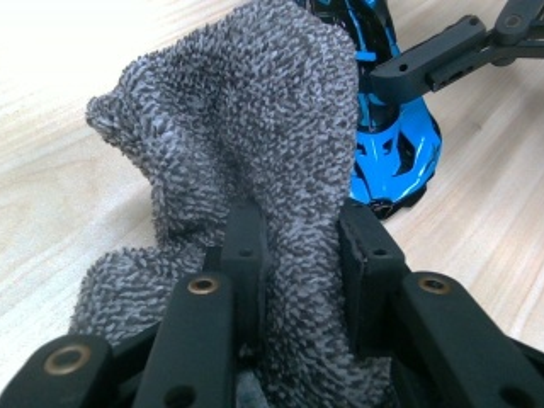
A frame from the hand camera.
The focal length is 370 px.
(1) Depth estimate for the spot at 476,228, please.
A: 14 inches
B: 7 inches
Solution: B
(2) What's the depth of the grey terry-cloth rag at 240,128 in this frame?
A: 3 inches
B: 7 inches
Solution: A
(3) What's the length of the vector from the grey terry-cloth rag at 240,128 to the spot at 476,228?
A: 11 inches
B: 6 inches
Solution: B
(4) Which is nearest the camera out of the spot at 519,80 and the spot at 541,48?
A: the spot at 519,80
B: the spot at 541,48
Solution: B
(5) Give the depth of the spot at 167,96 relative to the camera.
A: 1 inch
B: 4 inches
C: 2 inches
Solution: B
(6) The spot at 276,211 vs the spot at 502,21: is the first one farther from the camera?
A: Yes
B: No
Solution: B
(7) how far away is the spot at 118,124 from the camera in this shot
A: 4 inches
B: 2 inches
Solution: A
